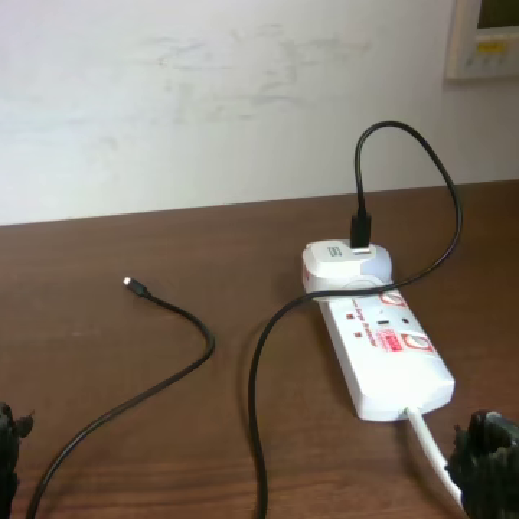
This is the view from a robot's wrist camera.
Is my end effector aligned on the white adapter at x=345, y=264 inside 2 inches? Nope.
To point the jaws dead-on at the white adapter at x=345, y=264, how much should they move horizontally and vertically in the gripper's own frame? Right 3.1 inches and down 3.4 inches.
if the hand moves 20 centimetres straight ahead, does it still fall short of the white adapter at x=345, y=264 Yep.
